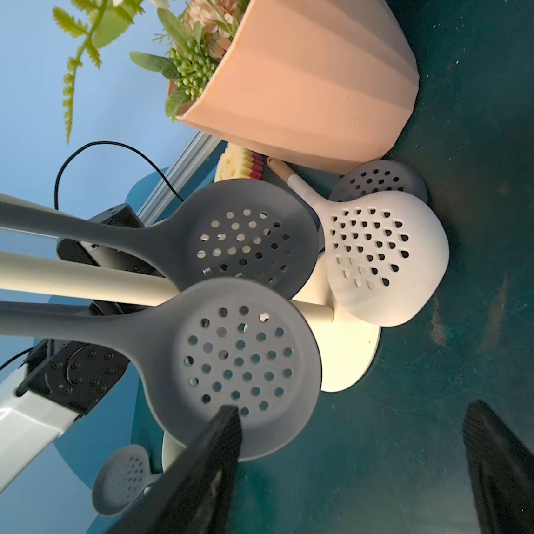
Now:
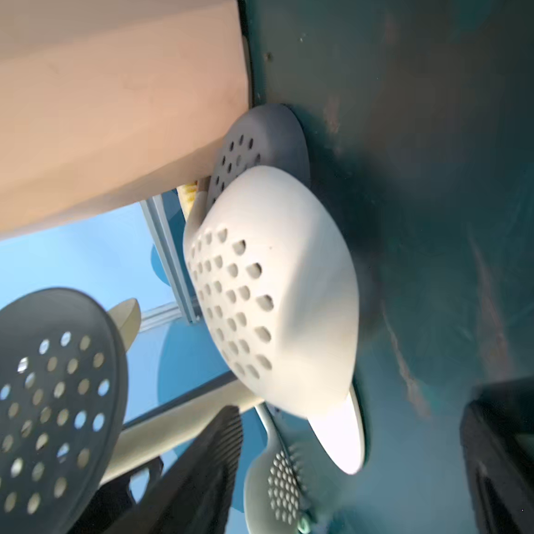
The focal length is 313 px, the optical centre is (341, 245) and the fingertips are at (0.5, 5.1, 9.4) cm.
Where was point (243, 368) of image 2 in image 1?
[362, 282]
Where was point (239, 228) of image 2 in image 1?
[399, 216]
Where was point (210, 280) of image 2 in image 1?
[362, 231]
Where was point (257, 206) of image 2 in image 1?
[412, 211]
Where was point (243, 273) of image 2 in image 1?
[394, 236]
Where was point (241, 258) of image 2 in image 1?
[396, 229]
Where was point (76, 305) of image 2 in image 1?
[283, 202]
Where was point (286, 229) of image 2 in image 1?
[427, 233]
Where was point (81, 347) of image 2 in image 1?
[274, 224]
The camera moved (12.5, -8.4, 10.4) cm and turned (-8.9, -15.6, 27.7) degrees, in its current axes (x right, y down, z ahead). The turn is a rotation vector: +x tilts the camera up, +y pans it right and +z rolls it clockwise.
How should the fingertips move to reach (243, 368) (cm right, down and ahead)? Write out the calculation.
In image 1: (362, 282)
Lens distortion: small
Without the rotation = (362, 282) rotated by (8.9, 15.6, -27.7) degrees = (452, 200)
Shift in x = 452 − 243 = 209 px
Pixels from centre = 452 − 341 = 111 px
Depth = (focal length × move right − pixels from centre × move ahead) ÷ shift = (313 × 12.5 − 111 × 10.4) ÷ 209 = (3912.5 − 1154.4) ÷ 209 = 2758.1 ÷ 209 = 13.2 cm
Right of the camera ≈ -4.2 cm
Down from the camera ≈ 4.8 cm
From the fingertips = (right, down, depth) − fingertips = (-4.2, 4.8, 13.2) − (0.5, 5.1, 9.4) = (-4.7, -0.3, 3.8) cm
Between the fingers? no
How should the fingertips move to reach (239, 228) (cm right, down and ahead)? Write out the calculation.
In image 1: (399, 216)
Lens distortion: small
Without the rotation = (399, 216) rotated by (8.9, 15.6, -27.7) degrees = (459, 114)
Shift in x = 459 − 239 = 220 px
Pixels from centre = 459 − 341 = 118 px
Depth = (focal length × move right − pixels from centre × move ahead) ÷ shift = (313 × 12.5 − 118 × 10.4) ÷ 220 = (3912.5 − 1227.2) ÷ 220 = 2685.3 ÷ 220 = 12.2 cm
Right of the camera = (x − centre x) × depth ÷ focal length = (239 − 341) × 12.2 ÷ 313 = -4.0 cm
Down from the camera = (y − centre y) × depth ÷ focal length = (228 − 245) × 12.2 ÷ 313 = -0.7 cm
From the fingertips = (right, down, depth) − fingertips = (-4.0, -0.7, 12.2) − (0.5, 5.1, 9.4) = (-4.5, -5.8, 2.8) cm
Between the fingers? no
